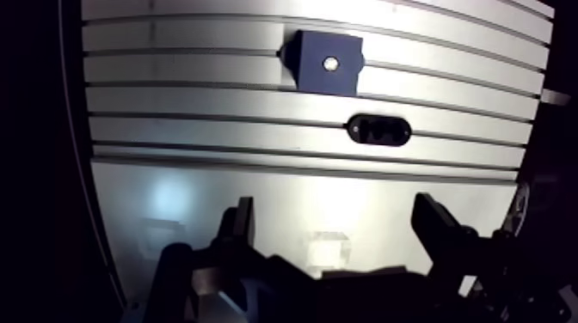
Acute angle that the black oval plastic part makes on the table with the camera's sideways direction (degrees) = 0
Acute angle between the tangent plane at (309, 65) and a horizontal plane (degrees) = 2
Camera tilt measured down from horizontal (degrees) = 67
